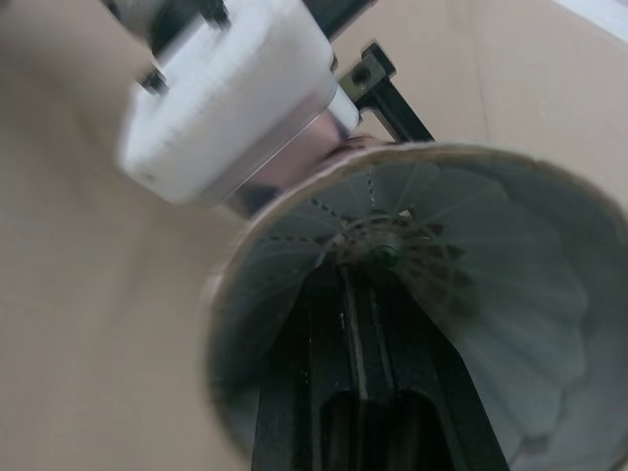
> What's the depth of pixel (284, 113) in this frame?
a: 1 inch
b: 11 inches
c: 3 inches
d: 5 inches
c: 3 inches
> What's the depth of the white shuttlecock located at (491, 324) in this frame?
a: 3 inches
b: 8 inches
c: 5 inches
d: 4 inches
d: 4 inches
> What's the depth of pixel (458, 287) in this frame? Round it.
4 inches
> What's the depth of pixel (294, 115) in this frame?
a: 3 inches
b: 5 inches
a: 3 inches
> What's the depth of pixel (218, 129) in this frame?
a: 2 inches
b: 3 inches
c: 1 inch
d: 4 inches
b: 3 inches
